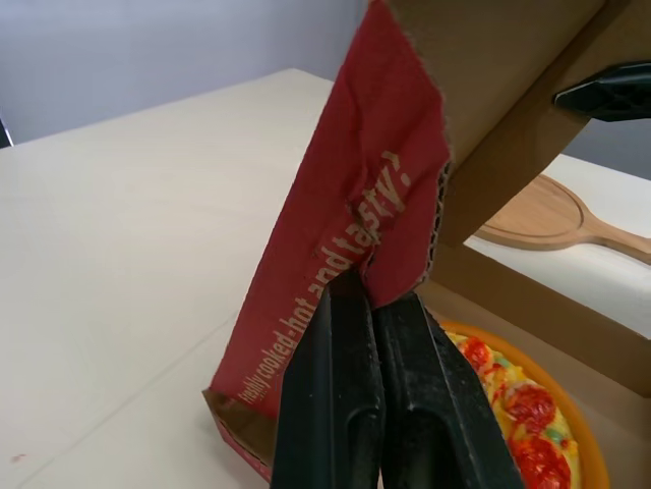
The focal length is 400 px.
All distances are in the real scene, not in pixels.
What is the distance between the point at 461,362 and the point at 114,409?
0.24m

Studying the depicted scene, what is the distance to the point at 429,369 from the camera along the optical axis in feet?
0.21

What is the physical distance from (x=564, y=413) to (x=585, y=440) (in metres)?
0.02

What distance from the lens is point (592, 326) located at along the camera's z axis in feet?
0.94

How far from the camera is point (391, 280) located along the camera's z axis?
0.07 meters

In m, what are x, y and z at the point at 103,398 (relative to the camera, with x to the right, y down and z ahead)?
(-0.135, 0.092, 0.239)

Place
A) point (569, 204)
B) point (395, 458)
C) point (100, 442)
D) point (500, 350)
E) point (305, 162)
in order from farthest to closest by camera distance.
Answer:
point (569, 204) → point (500, 350) → point (100, 442) → point (305, 162) → point (395, 458)

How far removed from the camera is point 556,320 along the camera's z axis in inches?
11.81

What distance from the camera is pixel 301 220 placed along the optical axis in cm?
9.5

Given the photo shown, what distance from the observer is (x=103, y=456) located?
0.21 meters

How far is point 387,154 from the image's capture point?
6.9 centimetres

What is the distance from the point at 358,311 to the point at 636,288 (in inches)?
16.76

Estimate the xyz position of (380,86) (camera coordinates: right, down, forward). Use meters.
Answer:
(0.009, -0.025, 0.064)

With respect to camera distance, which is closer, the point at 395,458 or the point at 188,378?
the point at 395,458

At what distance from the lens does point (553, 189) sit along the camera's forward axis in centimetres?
50.9

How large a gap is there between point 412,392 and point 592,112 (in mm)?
218

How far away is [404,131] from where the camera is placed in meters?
0.07

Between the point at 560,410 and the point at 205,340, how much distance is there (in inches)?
9.07

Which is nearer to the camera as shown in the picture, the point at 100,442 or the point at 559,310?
the point at 100,442

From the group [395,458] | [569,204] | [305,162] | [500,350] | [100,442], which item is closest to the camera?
[395,458]

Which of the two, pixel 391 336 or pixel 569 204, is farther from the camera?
pixel 569 204

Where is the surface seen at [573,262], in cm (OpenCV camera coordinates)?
(24.9, 1.7, 40.5)
